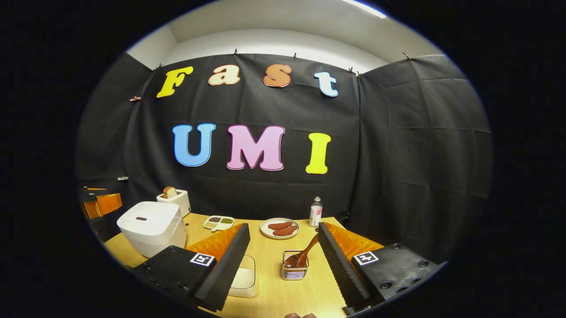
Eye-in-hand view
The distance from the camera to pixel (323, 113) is 0.959m.
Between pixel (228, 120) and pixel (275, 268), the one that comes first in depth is pixel (275, 268).
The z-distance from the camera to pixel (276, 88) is 0.877m.
